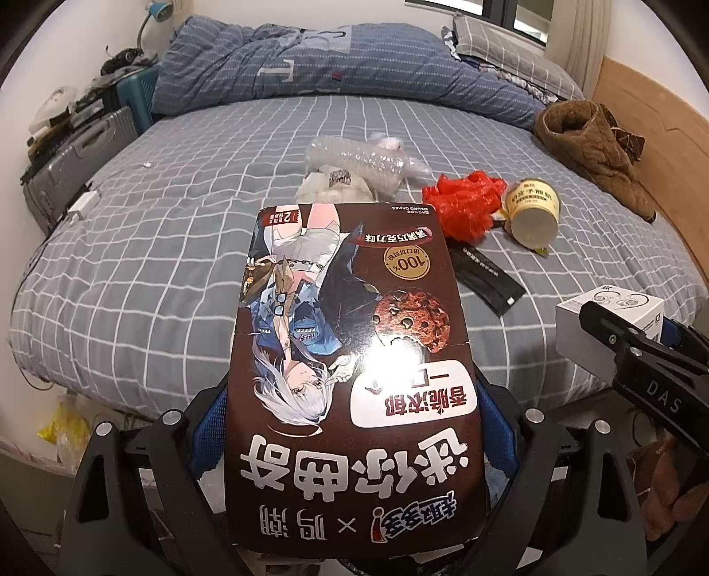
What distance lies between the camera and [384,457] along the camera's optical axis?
0.074 meters

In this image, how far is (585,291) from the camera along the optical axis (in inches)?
9.83

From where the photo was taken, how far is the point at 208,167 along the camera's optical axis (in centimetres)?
39.2

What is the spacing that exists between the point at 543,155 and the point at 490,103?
0.302 meters

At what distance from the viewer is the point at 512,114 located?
2.355 ft

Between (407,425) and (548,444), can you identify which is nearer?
(548,444)

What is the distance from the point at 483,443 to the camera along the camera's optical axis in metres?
0.075

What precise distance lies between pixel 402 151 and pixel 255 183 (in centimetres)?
21.8

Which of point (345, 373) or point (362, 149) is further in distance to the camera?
point (362, 149)

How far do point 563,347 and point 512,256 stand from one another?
0.171 metres

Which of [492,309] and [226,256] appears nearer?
[492,309]

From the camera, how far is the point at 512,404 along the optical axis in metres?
0.074

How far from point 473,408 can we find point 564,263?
325 mm

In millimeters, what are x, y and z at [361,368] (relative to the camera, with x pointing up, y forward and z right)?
(-26, 88, 3)

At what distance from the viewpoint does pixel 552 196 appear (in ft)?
0.866

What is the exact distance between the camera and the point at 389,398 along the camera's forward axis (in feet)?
0.272

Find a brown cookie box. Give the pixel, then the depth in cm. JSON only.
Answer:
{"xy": [349, 354], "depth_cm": 9.0}

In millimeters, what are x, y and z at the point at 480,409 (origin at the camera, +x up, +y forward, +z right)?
(-41, 81, 45)
